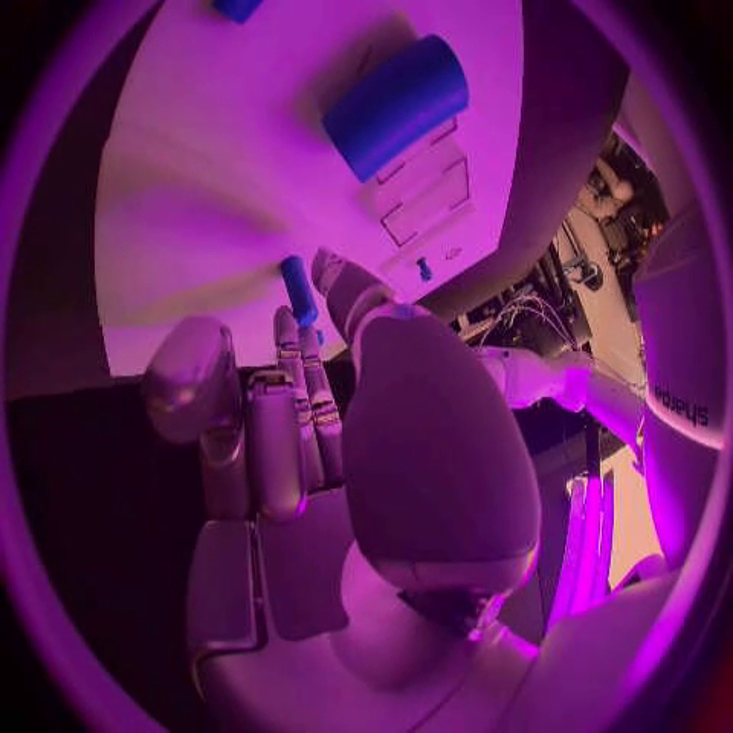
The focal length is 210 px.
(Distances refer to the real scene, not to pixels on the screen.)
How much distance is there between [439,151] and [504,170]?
101mm

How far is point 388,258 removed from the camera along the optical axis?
20.4cm

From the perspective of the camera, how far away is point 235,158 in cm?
6.8

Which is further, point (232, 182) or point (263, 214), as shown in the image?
point (263, 214)

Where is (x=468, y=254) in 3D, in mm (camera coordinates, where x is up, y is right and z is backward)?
(131, 156, -263)

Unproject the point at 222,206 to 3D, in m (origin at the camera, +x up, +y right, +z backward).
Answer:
(0.070, -0.077, -0.085)

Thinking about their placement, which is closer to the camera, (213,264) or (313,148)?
(313,148)

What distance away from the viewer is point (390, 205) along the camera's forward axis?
0.126 m

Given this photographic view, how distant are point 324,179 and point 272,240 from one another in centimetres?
5.0

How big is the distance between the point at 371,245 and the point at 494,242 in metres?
0.218

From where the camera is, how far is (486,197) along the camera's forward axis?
0.162 metres

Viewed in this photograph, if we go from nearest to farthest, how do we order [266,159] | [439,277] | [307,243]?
[266,159] < [307,243] < [439,277]

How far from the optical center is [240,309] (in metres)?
0.173

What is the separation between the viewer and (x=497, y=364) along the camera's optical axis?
37.4 centimetres

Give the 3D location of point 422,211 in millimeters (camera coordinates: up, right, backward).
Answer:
(93, 46, -136)

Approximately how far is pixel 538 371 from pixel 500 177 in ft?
1.186

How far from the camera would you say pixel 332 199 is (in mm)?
117

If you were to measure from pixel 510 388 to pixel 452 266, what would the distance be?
0.805ft

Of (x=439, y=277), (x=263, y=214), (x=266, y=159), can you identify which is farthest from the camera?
(x=439, y=277)

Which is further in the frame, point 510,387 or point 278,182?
point 510,387

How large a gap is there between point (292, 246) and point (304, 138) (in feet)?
0.227

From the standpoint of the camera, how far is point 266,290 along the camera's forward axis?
170mm

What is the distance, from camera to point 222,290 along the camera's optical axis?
0.140 metres
